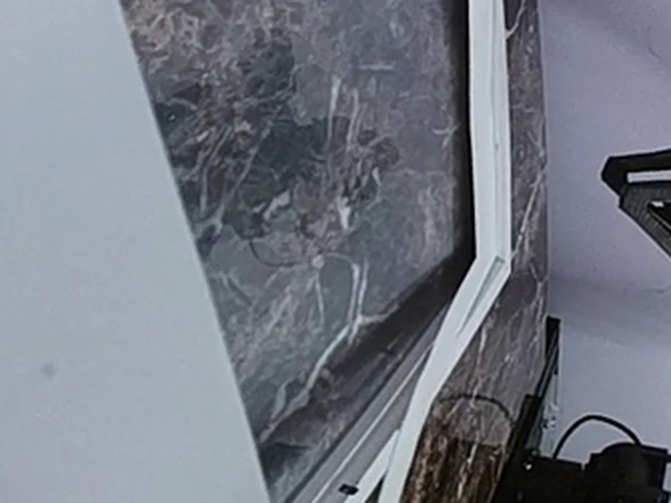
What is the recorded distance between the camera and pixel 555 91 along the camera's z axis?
65.4 cm

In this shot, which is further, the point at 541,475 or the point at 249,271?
the point at 541,475

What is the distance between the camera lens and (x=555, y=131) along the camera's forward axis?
675mm

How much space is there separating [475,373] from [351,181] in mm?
246

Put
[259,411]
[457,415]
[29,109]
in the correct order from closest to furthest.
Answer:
[29,109] < [259,411] < [457,415]

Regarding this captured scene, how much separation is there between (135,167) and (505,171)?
1.000 ft

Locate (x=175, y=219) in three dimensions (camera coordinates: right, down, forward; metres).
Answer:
(-0.041, -0.008, 0.174)

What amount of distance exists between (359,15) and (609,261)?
55.9cm

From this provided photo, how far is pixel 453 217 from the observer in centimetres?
37.8

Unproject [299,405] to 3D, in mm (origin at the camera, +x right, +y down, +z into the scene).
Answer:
(-13, 56, 245)

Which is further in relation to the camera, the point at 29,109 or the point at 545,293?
the point at 545,293

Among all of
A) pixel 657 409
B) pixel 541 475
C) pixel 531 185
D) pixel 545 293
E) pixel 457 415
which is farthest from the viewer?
pixel 657 409

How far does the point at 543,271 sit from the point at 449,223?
1.034 feet

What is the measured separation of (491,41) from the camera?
15.30 inches

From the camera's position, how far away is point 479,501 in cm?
54.5

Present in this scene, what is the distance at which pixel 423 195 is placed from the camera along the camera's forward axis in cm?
33.2

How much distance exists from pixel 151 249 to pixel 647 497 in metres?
0.545

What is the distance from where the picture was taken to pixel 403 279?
0.321 meters

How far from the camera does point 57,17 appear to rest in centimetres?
13.4

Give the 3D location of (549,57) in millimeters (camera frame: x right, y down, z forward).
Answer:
(214, -189, 639)

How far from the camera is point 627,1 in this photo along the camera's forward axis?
22.75 inches

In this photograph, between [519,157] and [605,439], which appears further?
[605,439]

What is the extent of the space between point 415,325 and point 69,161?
0.228 m
